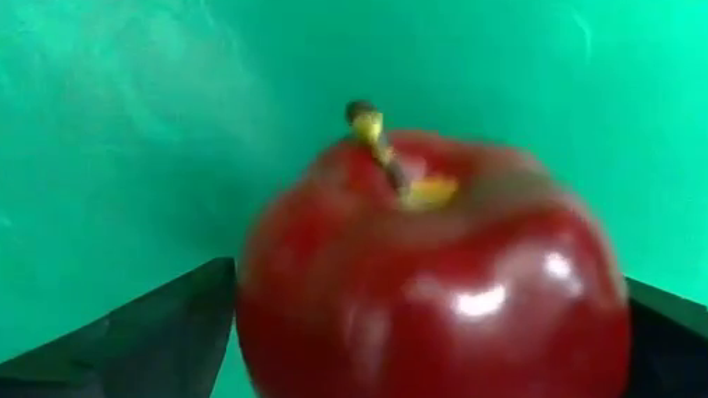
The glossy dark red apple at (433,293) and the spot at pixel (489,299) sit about 0.008 metres from each other.
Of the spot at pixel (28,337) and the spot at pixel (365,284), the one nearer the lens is the spot at pixel (365,284).
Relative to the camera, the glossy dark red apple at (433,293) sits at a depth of 0.065 metres.
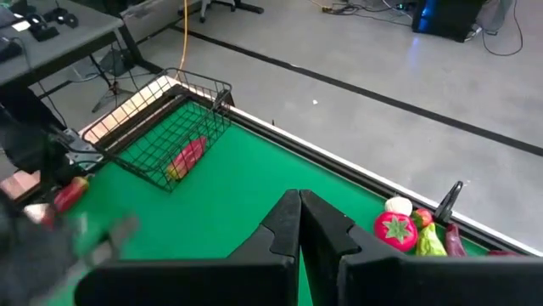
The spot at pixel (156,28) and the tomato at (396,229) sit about 3.438 metres from each other.
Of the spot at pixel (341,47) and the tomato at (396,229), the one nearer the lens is the tomato at (396,229).
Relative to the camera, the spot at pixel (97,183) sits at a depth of 0.659 metres.
